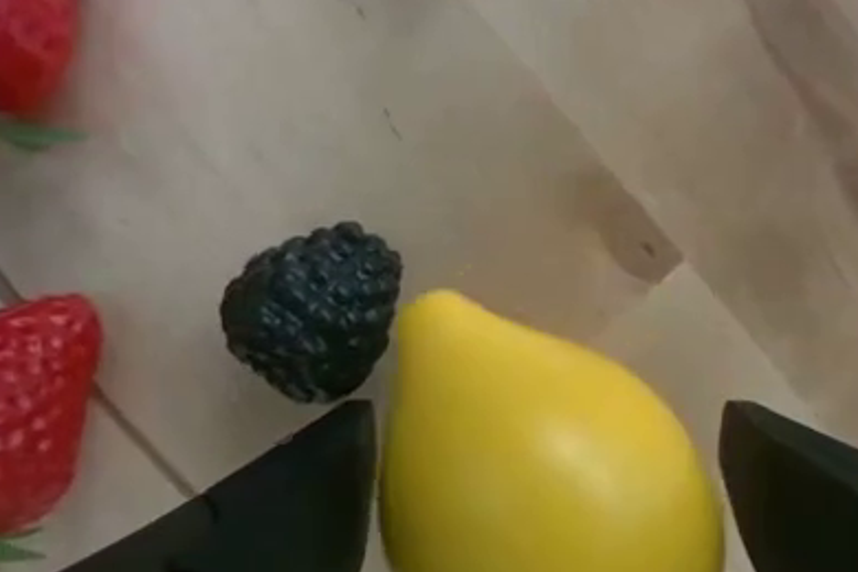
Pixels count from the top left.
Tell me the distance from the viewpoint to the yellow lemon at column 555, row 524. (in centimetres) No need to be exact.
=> The yellow lemon at column 555, row 524 sits about 8 cm away.
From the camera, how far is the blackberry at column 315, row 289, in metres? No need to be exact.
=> 0.10 m or so.
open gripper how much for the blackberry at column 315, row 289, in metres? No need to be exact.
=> My estimate is 0.02 m.
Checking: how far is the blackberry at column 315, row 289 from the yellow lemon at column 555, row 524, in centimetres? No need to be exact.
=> Best guess: 5 cm.
